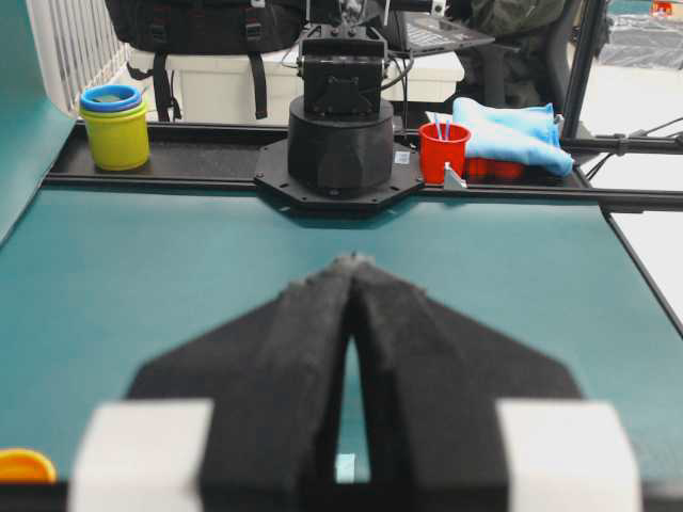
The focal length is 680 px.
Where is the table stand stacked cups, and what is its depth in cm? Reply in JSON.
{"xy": [113, 127], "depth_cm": 83.5}
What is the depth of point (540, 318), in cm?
62.2
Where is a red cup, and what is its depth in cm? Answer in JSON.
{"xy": [445, 149], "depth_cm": 81.6}
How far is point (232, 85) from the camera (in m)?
1.636
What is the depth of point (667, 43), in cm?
336.7
